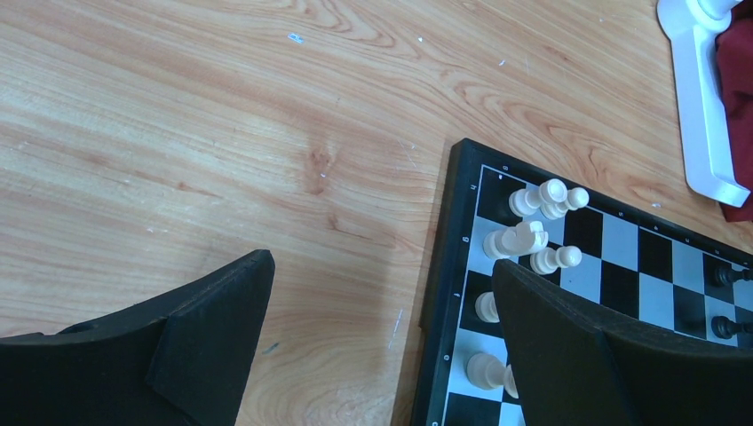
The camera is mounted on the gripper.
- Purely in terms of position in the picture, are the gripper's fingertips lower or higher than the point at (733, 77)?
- lower
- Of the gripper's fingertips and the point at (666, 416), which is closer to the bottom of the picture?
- the point at (666, 416)
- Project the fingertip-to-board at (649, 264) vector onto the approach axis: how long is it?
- ~62 millimetres
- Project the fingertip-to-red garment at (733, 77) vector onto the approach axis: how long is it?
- ~213 millimetres
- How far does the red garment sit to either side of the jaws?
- 285 millimetres right
